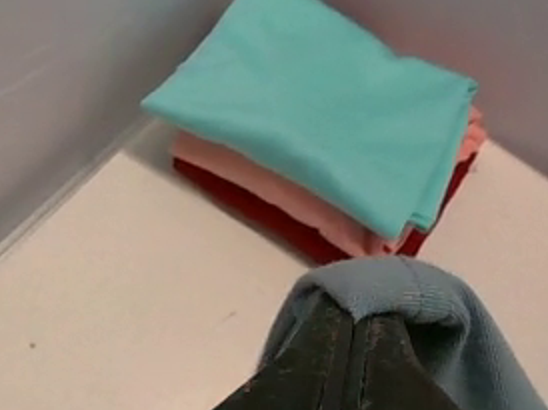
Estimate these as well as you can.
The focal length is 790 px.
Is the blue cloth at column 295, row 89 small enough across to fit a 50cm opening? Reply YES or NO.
YES
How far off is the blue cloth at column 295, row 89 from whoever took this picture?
67cm
